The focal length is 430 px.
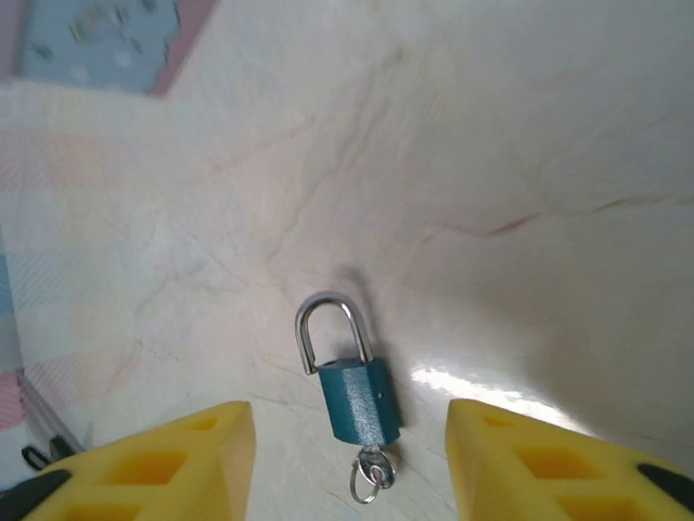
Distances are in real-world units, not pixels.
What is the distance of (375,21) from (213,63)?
0.085 meters

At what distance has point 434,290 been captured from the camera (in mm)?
116

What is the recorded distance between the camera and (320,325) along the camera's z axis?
15.0 centimetres

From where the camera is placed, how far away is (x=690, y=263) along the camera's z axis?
0.255 feet

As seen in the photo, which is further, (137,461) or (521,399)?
(521,399)

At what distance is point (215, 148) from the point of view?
7.09 inches

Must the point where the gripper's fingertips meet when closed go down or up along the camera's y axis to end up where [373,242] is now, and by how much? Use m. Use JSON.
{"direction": "up", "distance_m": 0.041}

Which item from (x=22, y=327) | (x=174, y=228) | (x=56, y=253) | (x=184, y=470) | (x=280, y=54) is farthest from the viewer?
(x=22, y=327)

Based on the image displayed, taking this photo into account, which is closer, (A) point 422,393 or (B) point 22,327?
(A) point 422,393

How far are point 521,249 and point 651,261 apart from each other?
0.082 feet

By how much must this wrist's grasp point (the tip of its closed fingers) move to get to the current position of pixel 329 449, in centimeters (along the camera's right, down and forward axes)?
(-0.6, 3.4, 6.3)

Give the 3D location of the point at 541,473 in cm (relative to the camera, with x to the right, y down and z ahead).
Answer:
(3.5, 3.7, 7.3)

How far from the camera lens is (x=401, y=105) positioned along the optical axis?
0.377 ft

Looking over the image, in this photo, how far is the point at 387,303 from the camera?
0.128 metres

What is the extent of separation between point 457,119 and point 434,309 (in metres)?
0.050

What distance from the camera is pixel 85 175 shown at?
0.980 feet

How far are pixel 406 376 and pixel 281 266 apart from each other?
0.063 meters

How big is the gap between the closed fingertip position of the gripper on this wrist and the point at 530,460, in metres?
0.037

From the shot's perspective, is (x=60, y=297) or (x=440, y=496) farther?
(x=60, y=297)

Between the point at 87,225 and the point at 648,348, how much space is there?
0.338 m

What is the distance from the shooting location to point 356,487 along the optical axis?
148 mm

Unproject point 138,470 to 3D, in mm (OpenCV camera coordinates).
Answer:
(-35, 36, 73)

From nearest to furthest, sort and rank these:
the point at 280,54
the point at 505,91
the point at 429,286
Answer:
1. the point at 505,91
2. the point at 429,286
3. the point at 280,54

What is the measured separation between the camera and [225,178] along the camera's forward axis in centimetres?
17.8

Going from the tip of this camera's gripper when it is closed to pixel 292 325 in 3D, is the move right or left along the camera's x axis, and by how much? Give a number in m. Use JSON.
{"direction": "left", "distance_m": 0.020}

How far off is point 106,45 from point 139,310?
0.510ft

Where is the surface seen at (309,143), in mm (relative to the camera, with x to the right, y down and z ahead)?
(-11, -39, 141)
